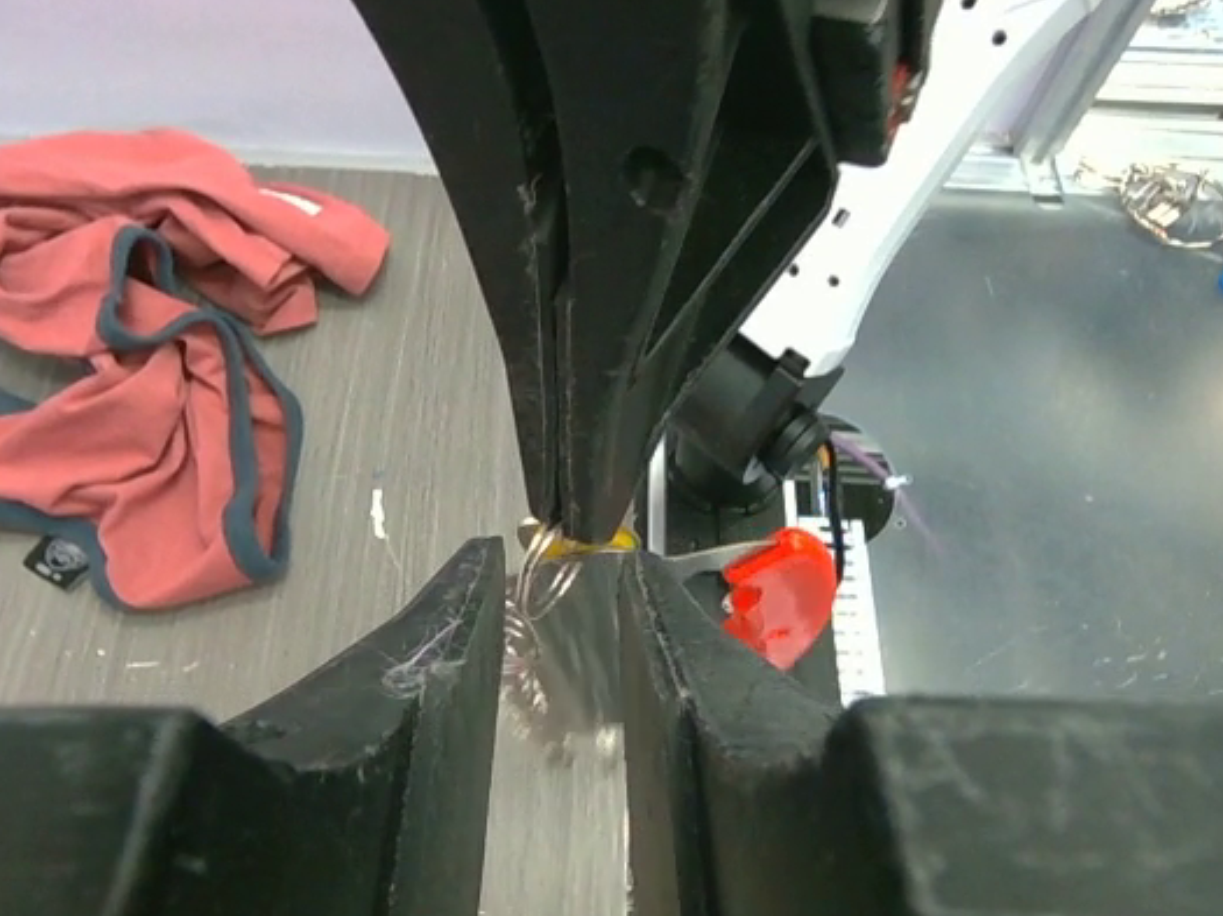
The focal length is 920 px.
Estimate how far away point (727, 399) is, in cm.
42.8
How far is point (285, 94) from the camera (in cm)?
68.8
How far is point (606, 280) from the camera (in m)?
0.126
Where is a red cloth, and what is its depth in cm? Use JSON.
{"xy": [164, 453], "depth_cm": 53.1}
